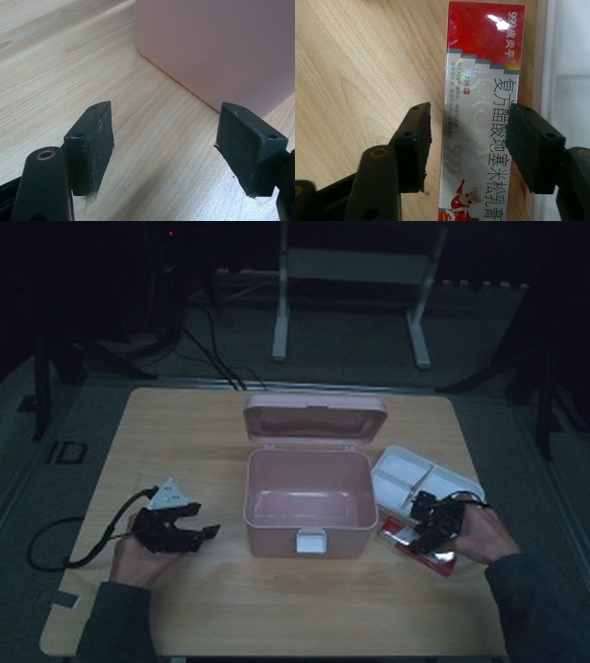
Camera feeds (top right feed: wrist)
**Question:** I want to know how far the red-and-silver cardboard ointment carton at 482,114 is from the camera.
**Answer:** approximately 0.109 m

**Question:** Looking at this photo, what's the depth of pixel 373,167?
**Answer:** approximately 0.063 m

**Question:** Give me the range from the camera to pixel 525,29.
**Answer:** approximately 0.124 m

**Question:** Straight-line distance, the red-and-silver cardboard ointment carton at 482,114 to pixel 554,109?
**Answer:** approximately 0.055 m

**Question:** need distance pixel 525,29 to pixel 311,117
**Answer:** approximately 0.154 m

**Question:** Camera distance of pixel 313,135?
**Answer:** approximately 0.141 m

